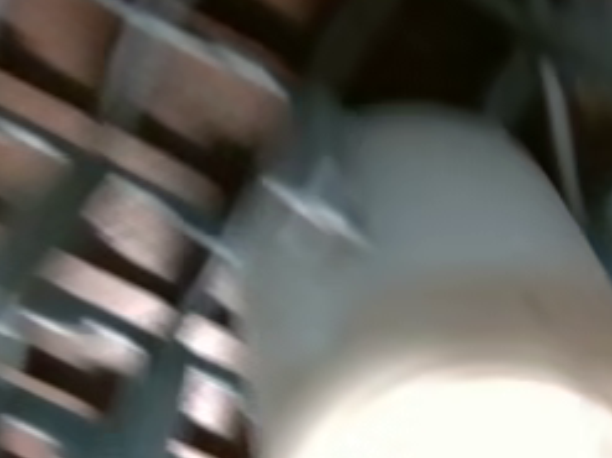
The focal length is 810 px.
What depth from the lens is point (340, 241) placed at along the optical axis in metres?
0.145

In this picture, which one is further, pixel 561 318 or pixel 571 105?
pixel 571 105

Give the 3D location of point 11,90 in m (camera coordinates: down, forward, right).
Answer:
(-0.034, 0.195, -0.072)

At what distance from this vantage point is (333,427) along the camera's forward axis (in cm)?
12.1

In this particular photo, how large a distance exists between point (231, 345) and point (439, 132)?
81 mm

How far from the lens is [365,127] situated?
0.598ft

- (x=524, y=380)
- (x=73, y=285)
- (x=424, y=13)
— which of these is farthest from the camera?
(x=73, y=285)

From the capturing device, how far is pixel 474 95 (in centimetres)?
19.4

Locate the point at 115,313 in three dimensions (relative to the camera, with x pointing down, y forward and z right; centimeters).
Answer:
(2.3, 21.7, -5.2)

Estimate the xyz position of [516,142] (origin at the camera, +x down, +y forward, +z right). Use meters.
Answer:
(-0.020, 0.192, 0.049)

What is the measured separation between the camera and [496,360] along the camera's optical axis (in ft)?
0.384

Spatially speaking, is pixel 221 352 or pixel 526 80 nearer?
pixel 526 80

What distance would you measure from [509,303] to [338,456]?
3.5 cm

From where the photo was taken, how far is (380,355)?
12.2 centimetres

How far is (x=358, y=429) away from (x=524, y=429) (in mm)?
24

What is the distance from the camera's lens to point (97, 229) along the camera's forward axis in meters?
0.209

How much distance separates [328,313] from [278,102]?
0.077 metres

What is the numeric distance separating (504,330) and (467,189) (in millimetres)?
40

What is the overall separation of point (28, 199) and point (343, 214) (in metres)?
0.096

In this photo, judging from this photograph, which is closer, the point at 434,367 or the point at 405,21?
the point at 434,367

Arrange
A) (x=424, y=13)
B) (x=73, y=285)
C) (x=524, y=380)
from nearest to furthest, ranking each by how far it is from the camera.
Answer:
1. (x=524, y=380)
2. (x=424, y=13)
3. (x=73, y=285)

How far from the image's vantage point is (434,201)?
0.490 feet

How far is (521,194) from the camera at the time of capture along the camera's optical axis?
15.8 cm
